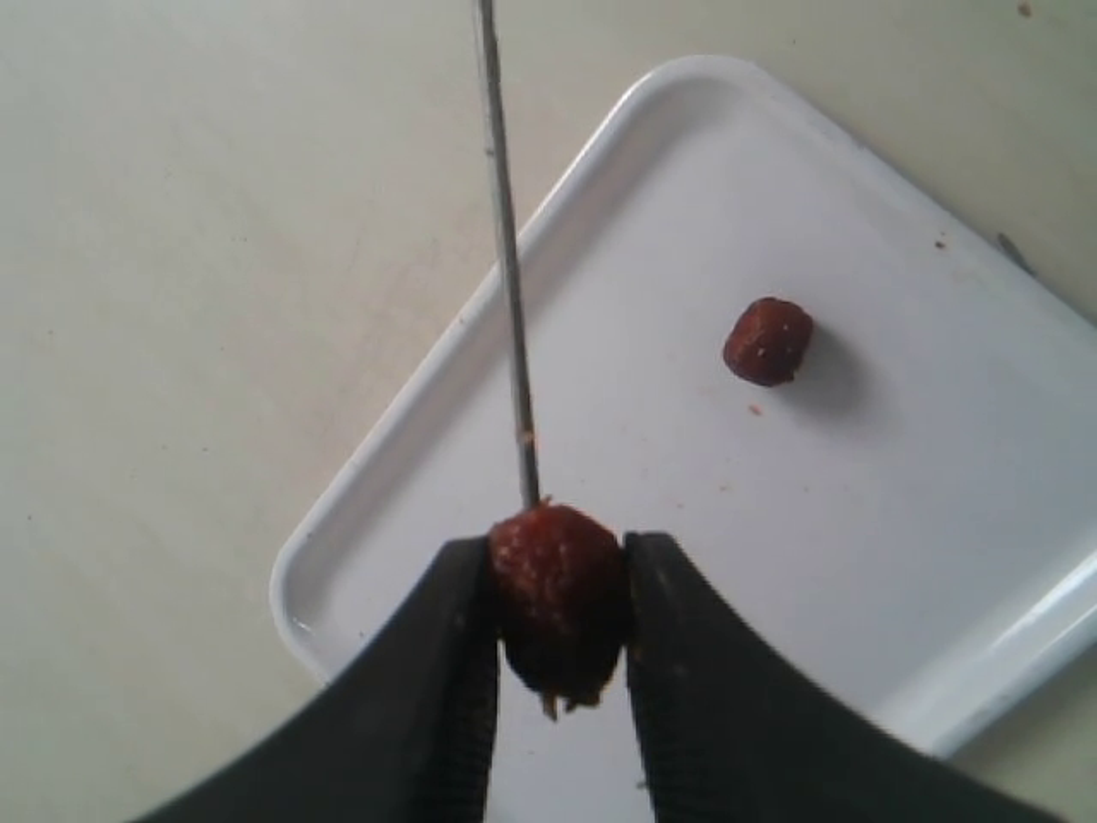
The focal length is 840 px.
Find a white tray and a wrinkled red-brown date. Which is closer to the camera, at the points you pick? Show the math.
White tray: pixel (893, 515), depth ≈ 24.5 cm
Wrinkled red-brown date: pixel (557, 564), depth ≈ 11.0 cm
Comparison: 11.0 < 24.5
Closer to the camera: wrinkled red-brown date
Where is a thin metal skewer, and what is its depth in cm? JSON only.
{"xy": [516, 309], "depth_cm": 27.3}
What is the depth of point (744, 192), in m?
0.248
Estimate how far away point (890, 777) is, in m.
0.062
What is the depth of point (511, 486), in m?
0.287
